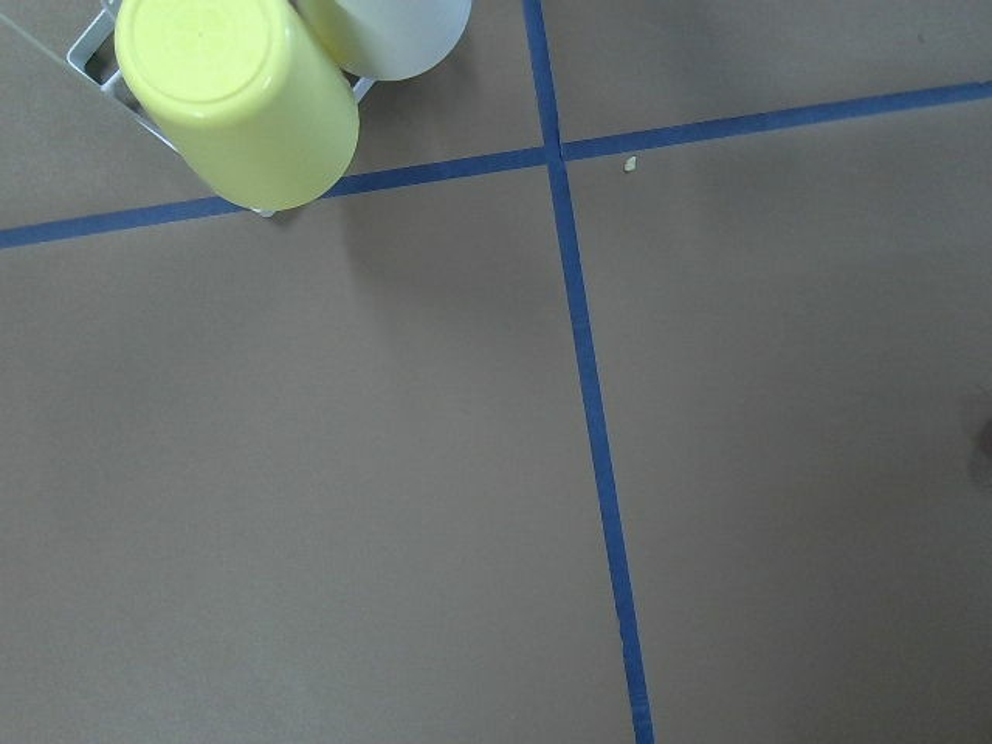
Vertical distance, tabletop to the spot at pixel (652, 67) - 0.0 centimeters
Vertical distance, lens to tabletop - 38.6 centimeters
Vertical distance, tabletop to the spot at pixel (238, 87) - 15.9 centimeters
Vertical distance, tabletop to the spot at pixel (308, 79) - 13.9 centimeters
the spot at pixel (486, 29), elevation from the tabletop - 0.0 centimeters
